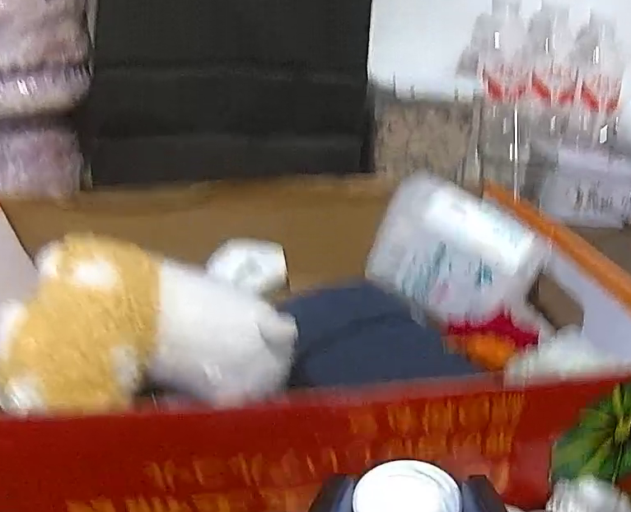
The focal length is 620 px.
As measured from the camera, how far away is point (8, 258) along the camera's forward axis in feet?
1.121

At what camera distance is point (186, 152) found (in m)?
0.560

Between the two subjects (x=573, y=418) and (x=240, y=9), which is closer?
(x=573, y=418)

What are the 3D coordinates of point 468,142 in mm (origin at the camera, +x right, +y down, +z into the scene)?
(148, -114, 589)

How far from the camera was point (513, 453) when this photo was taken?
0.649ft

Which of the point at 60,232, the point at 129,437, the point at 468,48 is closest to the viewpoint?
the point at 129,437

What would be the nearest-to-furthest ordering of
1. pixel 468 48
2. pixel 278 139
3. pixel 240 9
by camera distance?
pixel 240 9 → pixel 278 139 → pixel 468 48

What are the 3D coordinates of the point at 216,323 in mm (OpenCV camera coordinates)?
(-42, 28, 257)

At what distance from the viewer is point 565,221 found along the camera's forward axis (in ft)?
1.934

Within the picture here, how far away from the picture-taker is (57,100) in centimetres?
53.4

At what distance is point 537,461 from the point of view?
7.99 inches

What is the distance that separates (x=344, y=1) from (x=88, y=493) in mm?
470

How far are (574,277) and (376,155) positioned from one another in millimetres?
317

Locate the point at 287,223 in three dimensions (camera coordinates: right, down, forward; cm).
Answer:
(-1.8, -2.1, 39.5)

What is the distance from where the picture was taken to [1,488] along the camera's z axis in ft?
0.550

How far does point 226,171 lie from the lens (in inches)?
22.44

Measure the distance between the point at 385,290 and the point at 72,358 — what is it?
6.95 inches

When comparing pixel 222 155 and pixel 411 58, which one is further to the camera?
pixel 411 58

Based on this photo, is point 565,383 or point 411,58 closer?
point 565,383

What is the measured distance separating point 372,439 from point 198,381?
9.8cm

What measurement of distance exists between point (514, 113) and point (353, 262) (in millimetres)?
297

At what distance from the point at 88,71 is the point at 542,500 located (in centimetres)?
53.9

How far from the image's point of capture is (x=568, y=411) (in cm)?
19.4
